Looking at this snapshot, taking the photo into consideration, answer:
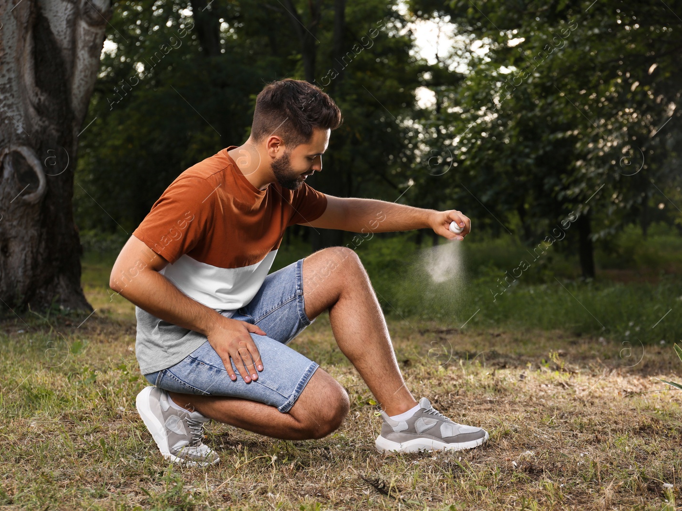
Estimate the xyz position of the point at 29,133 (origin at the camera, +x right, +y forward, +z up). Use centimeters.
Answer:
(-266, 554, 104)

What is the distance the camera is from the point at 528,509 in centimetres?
203

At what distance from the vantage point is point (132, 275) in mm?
2105

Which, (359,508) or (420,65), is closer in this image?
(359,508)

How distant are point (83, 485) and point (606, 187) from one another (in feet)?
22.9

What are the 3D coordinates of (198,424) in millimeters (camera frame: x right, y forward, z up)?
(-555, 2519, -655)

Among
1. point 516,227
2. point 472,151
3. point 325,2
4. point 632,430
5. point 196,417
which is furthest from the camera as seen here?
point 516,227

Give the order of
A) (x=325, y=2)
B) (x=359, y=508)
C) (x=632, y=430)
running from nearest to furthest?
(x=359, y=508) → (x=632, y=430) → (x=325, y=2)

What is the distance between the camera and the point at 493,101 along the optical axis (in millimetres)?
8252

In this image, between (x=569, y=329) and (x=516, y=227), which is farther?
(x=516, y=227)

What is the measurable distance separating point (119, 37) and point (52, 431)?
13866mm

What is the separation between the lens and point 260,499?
83.2 inches

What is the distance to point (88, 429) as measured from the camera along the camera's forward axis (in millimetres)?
2841

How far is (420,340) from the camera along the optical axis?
587 cm

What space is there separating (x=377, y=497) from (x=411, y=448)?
0.42m

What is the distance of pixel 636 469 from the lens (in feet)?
7.71

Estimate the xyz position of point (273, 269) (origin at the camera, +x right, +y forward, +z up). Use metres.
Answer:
(-1.08, 10.45, -0.22)

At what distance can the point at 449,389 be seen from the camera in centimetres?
370

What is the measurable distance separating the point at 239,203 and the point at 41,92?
4.11 m

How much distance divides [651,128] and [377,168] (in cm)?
1120

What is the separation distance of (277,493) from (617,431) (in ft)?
5.38

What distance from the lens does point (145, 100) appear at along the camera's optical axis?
14.3m
